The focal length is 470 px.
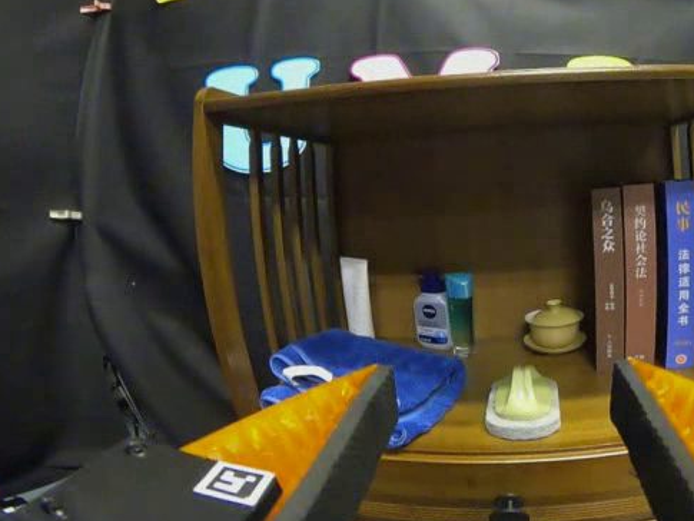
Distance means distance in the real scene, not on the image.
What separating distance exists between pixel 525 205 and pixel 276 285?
1.239ft

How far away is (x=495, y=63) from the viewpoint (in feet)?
2.989

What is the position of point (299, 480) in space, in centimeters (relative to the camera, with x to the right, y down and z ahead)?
(-1.5, 5.6, 9.3)

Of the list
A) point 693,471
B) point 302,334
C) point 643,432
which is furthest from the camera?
point 302,334

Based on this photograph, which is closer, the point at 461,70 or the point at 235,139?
the point at 461,70

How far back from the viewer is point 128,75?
117.5 cm

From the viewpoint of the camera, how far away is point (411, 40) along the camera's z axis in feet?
3.160

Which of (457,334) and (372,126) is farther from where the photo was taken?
(457,334)

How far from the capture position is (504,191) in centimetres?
65.5

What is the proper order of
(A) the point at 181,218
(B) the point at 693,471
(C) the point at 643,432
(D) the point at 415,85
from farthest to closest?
(A) the point at 181,218
(D) the point at 415,85
(C) the point at 643,432
(B) the point at 693,471

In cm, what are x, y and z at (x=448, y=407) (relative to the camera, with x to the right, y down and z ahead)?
(9.9, 18.8, 49.0)

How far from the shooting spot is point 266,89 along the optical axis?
3.539 feet

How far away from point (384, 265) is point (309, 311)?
0.543ft

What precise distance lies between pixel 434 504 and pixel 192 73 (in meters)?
1.204

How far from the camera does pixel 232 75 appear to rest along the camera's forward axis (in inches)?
43.27

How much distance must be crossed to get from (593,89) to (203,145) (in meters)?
0.363

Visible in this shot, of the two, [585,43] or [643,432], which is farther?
[585,43]

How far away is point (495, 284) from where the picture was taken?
0.687m

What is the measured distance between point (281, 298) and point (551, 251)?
393 mm

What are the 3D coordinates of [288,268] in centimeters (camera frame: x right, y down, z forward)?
(-7.5, 1.3, 59.3)

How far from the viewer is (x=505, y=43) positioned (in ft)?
2.953

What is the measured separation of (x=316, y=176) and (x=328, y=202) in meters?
0.049

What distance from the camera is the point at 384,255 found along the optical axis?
0.740 metres
